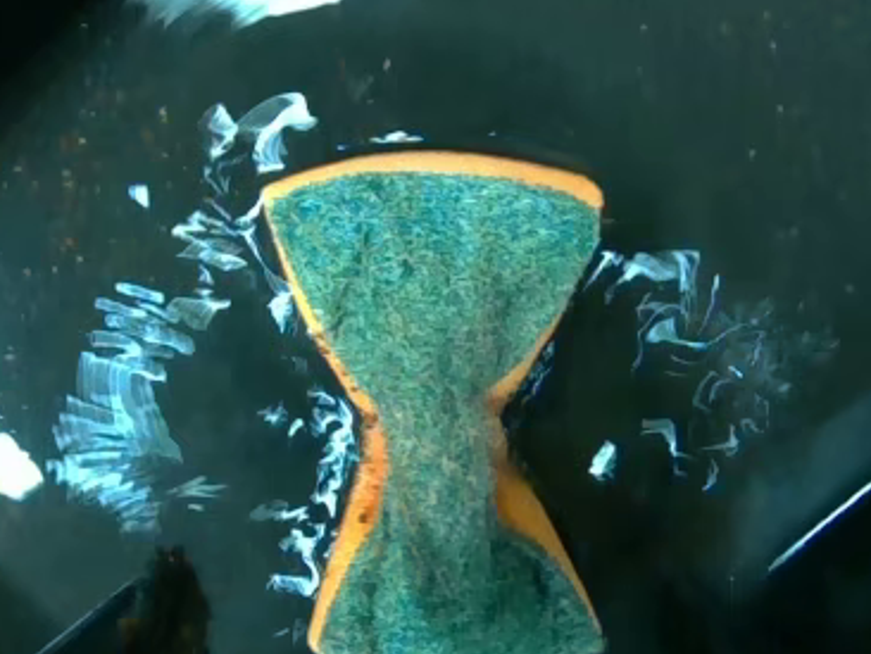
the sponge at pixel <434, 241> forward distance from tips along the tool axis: 1.6 inches.
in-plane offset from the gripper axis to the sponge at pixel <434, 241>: Right: 0.1 inches, then up: 1.2 inches.
